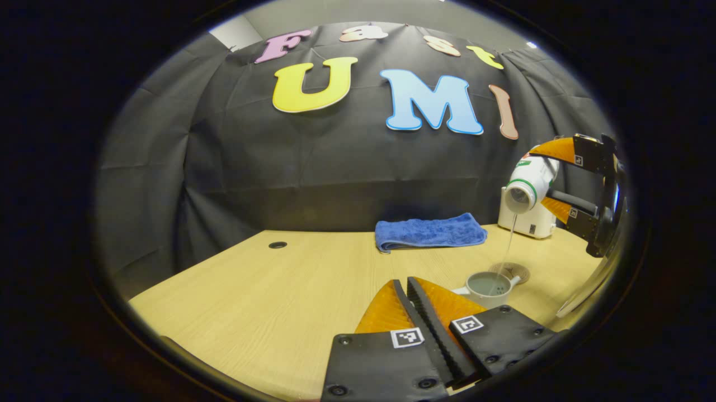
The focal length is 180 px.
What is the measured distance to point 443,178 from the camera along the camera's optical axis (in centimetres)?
56.9

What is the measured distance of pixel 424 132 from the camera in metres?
0.546

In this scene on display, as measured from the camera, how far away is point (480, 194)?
568mm

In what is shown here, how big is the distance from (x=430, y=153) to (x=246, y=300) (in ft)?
2.213

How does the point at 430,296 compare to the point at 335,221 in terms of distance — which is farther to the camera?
the point at 335,221

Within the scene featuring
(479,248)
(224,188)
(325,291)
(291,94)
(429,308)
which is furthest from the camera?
(224,188)

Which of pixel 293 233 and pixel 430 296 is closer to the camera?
pixel 430 296

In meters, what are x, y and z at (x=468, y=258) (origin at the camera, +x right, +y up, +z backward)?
(0.267, -0.152, -0.350)

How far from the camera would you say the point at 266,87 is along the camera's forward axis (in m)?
0.514

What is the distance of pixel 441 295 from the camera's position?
0.096 metres

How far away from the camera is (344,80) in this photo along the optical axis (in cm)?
51.7

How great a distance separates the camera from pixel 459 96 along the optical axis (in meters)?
0.505

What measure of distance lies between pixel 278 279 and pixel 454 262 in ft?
1.256

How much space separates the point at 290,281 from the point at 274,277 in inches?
1.56

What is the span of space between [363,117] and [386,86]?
19.4cm

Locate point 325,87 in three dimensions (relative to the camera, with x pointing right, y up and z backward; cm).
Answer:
(-12.1, 49.1, -52.4)

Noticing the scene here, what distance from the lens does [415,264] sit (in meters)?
0.362

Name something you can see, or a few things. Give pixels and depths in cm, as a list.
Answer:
- light wooden counter (268,301): 22.0 cm
